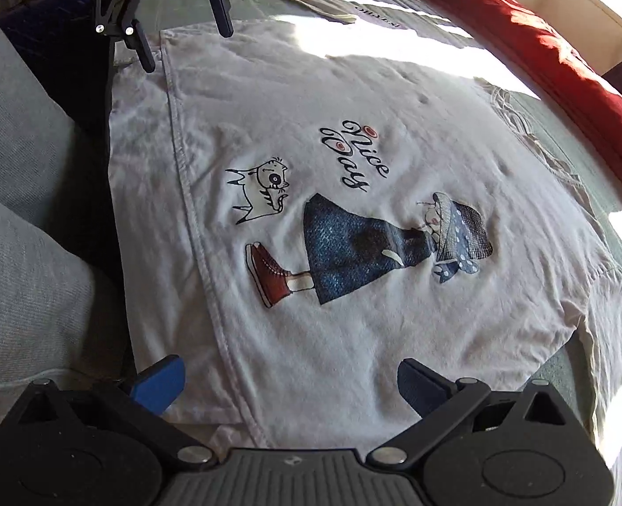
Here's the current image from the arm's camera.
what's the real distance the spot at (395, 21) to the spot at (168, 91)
about 18.9 inches
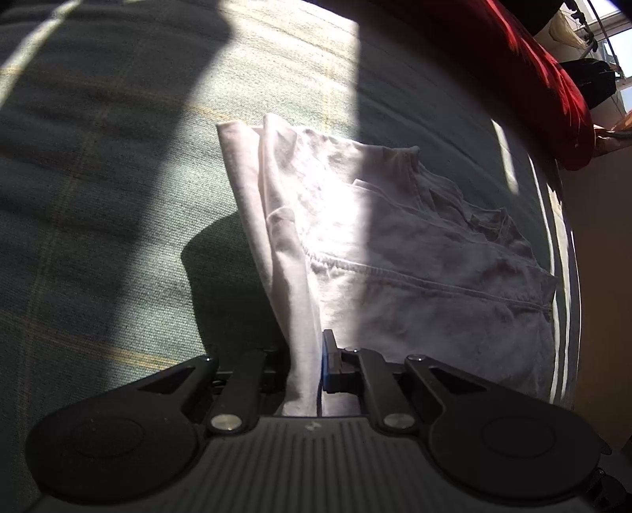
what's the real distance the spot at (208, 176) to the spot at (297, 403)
about 5.1 inches
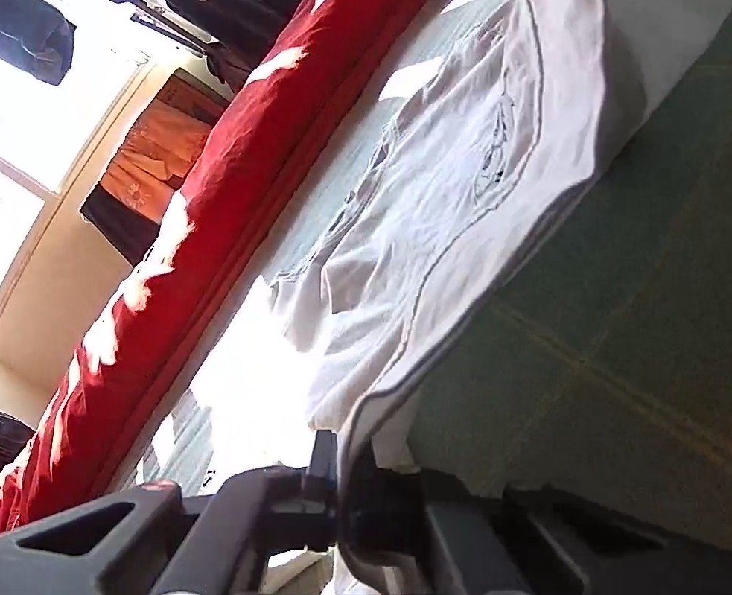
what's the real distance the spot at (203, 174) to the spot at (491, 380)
about 31.9 inches
